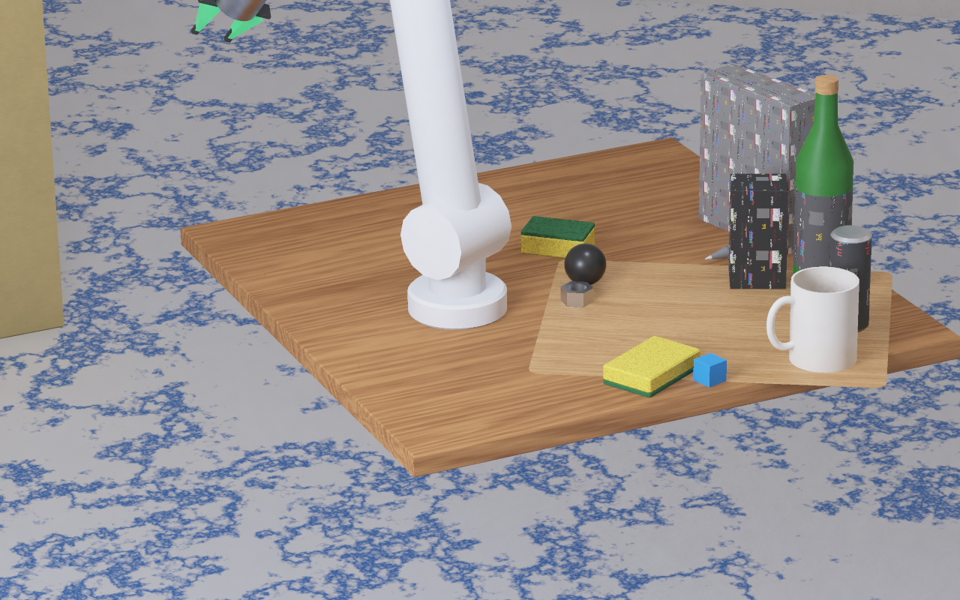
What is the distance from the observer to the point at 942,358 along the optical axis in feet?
14.95

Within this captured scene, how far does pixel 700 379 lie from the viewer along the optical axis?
4.44m

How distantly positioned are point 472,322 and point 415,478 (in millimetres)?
1364

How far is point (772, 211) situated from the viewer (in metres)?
4.66

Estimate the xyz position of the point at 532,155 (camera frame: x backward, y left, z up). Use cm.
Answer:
(-729.2, -10.8, 30.0)

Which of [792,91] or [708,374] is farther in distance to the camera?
[792,91]

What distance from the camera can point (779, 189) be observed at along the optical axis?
4.66 m

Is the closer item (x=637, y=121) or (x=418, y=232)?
(x=418, y=232)

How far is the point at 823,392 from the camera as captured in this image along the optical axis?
6.22 m

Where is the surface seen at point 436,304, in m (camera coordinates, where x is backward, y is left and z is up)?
(-4.595, 0.058, -0.005)

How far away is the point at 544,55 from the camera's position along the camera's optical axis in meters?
7.85

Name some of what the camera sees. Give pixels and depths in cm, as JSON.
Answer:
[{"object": "block", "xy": [709, 370], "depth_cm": 441.8}, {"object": "nut", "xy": [577, 294], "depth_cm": 465.6}]

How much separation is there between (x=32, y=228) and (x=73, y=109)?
3.917 ft

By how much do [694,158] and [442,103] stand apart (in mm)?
729

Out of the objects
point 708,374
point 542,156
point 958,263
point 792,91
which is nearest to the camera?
point 708,374

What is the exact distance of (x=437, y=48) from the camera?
177.23 inches

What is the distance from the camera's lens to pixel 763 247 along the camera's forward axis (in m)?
4.68

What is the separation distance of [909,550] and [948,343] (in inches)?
46.34
